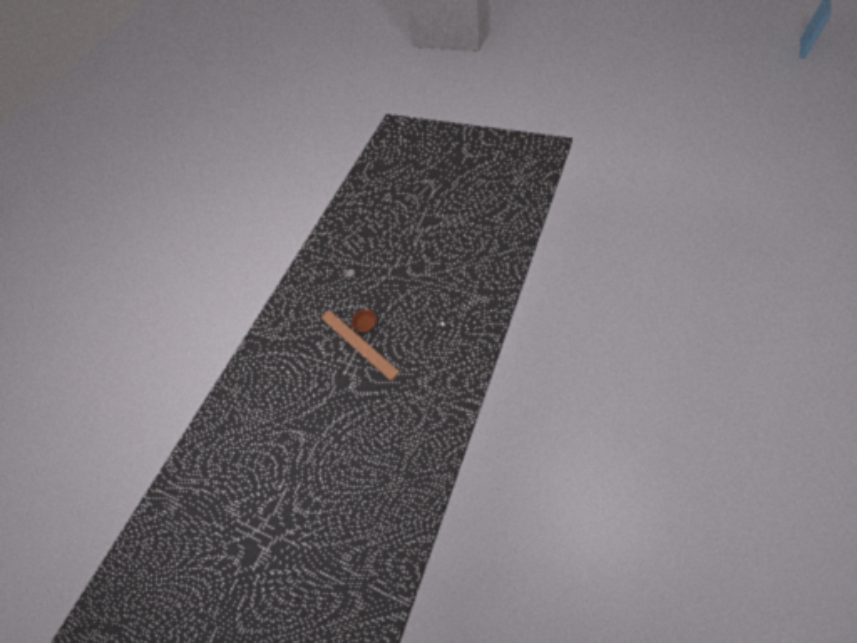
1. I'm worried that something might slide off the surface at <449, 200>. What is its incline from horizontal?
About 0°
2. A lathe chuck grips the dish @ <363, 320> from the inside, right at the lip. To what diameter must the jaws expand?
About 6 cm
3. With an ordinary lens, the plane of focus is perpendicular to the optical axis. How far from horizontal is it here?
About 30°
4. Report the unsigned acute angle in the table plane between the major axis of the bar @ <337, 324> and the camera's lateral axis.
About 44°
